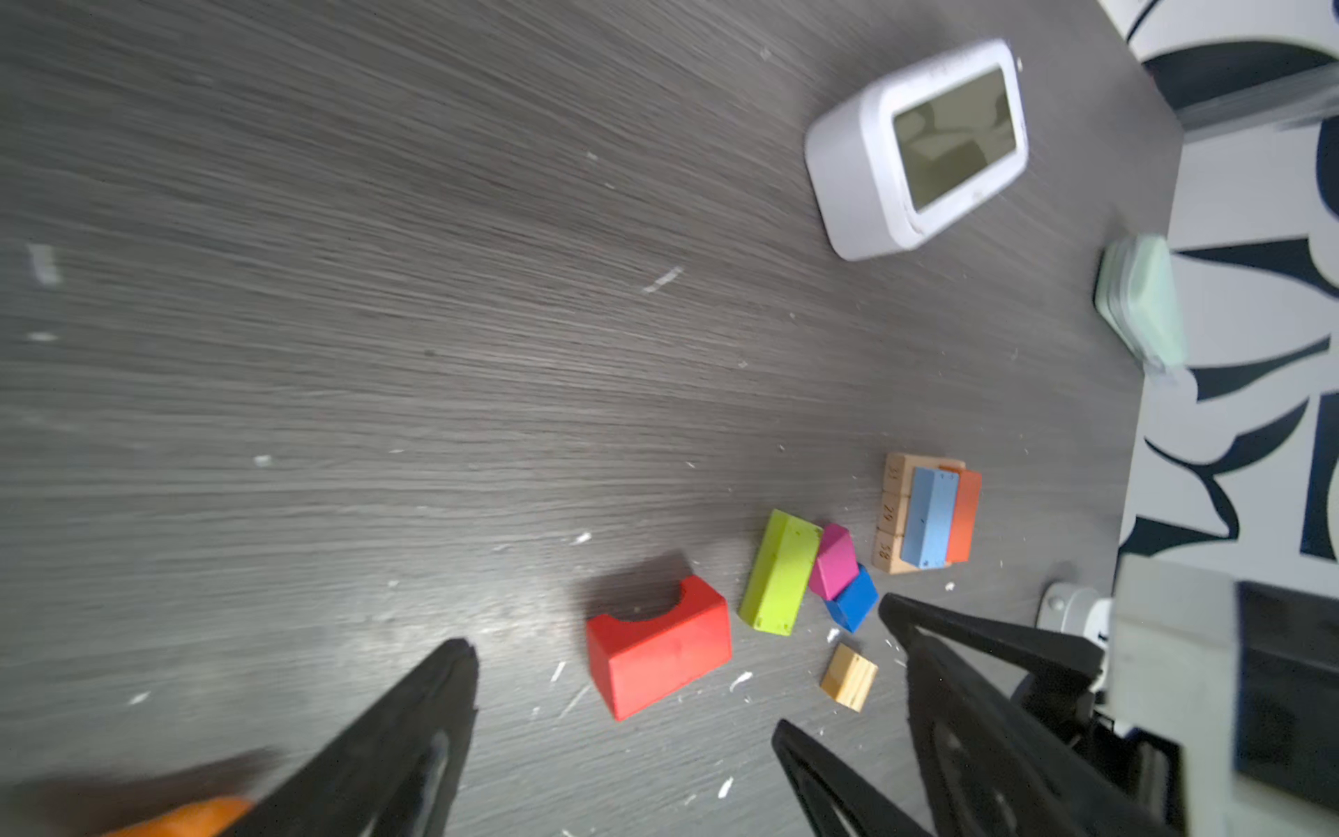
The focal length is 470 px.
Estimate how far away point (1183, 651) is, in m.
0.10
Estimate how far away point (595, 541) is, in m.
0.21
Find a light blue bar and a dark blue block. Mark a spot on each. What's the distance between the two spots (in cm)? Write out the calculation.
Light blue bar: at (929, 517), depth ≈ 30.5 cm
Dark blue block: at (852, 601), depth ≈ 29.2 cm
Difference across the image ≈ 7.1 cm
Depth difference = 30.5 − 29.2 = 1.3 cm
Distance = √(difference across the image² + depth difference²) = √(7.1² + 1.3²) = 7.2 cm
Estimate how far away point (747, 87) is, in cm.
23.6
